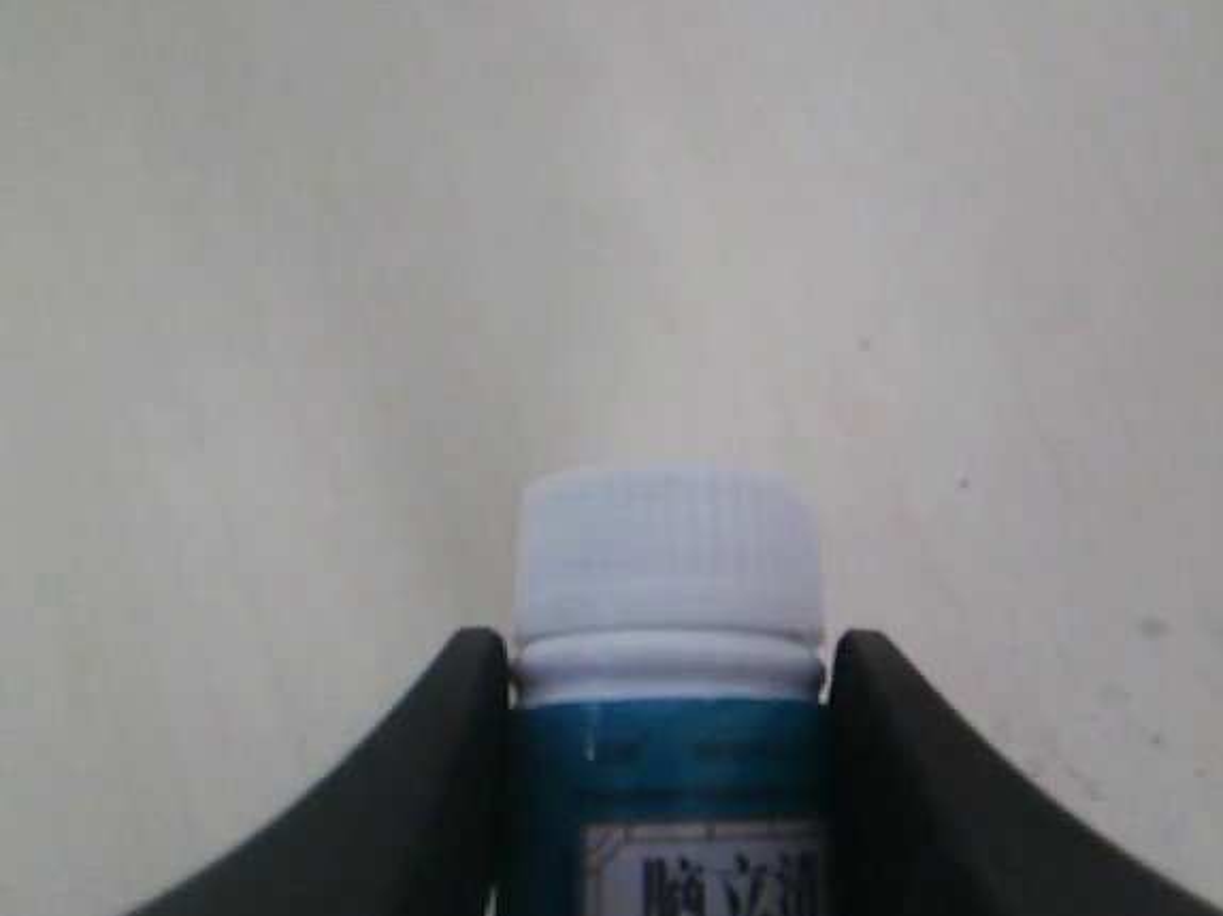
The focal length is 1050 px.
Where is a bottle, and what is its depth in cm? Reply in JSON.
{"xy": [670, 731], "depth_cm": 9.4}
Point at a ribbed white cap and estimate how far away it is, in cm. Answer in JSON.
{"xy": [631, 546], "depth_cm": 10.1}
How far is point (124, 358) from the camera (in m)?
0.174
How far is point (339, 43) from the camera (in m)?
0.200
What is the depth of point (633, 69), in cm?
20.4
